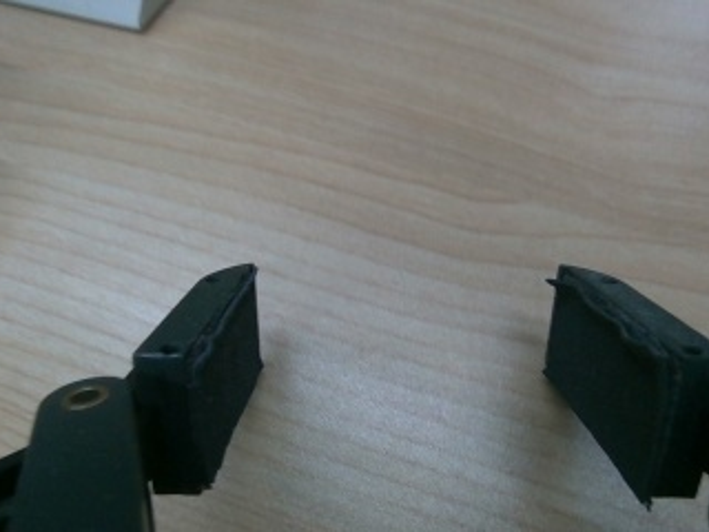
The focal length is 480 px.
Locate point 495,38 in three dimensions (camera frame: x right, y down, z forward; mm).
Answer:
(46, -75, 157)

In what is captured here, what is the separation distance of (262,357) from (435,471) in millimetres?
44

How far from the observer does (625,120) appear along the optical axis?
0.457ft

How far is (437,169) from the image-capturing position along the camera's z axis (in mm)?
133

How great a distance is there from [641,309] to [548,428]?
0.041 meters

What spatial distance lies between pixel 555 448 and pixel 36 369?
0.381ft

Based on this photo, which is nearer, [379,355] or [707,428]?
[707,428]

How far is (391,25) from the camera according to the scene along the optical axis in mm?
161

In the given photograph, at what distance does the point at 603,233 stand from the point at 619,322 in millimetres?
60

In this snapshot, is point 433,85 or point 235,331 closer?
point 235,331

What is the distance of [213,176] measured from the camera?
0.134 m

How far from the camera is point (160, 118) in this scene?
145 mm

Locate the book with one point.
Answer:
[94,9]

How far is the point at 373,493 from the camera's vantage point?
96mm

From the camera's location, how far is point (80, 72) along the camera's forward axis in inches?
6.12

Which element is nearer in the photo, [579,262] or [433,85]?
[579,262]

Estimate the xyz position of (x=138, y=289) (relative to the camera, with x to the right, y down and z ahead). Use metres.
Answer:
(-0.053, 0.006, 0.119)

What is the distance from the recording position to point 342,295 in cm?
11.7
